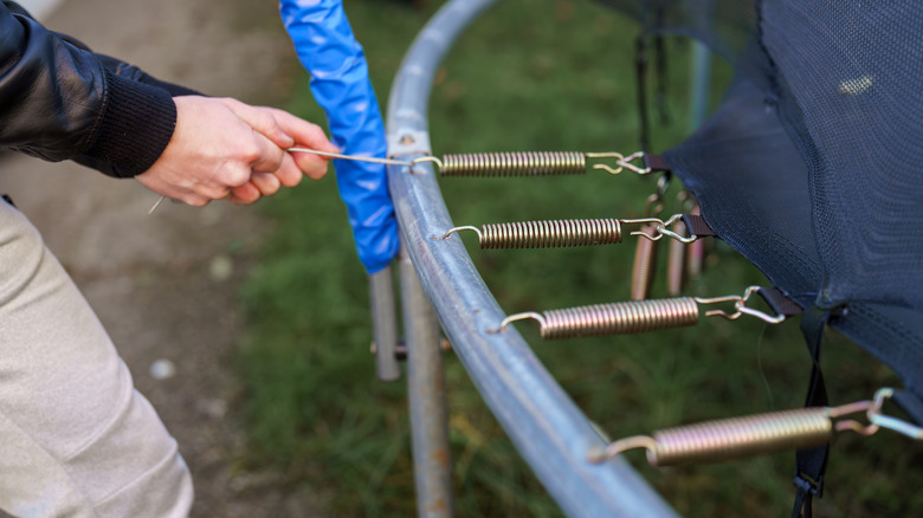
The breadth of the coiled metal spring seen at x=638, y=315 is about 2.1 centimetres.
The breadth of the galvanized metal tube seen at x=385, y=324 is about 2.5 centimetres.
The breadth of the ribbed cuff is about 7.9 centimetres.
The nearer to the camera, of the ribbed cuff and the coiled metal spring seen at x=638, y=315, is the coiled metal spring.
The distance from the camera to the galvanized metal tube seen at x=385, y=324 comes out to 124.7 centimetres.
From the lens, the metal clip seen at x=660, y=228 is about 96.9 centimetres away.
